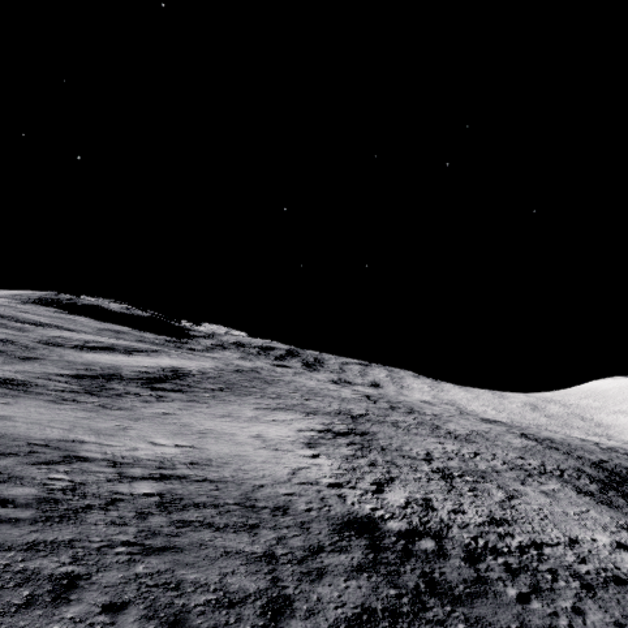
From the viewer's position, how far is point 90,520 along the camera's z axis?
10.3 m

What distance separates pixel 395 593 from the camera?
37.0 feet

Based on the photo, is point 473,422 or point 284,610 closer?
point 284,610

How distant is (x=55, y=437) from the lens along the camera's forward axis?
15.8m

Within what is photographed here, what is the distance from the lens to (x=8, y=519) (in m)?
9.21

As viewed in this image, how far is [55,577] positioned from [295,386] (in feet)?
160

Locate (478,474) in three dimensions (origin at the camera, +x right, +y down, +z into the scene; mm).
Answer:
(11280, 11295, 29337)

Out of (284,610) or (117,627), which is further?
(284,610)

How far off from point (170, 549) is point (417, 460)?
23185 mm

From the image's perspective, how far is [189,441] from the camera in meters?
21.0

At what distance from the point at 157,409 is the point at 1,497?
58.3ft

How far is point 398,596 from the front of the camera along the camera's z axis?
11.2m

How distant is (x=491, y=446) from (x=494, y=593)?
104 ft

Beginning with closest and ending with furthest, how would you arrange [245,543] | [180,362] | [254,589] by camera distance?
[254,589] < [245,543] < [180,362]

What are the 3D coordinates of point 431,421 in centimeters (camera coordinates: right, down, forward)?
(1372, 1298, 4979)

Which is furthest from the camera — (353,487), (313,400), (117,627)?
(313,400)

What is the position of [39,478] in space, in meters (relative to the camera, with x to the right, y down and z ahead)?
(-7.99, 4.87, 11.75)

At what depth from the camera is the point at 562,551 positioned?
17663 millimetres

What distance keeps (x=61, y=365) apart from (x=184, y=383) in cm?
1060

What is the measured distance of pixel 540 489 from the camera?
29.0 meters

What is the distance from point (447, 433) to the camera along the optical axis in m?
43.9

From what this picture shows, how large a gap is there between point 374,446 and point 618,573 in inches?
666

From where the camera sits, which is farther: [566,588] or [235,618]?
[566,588]
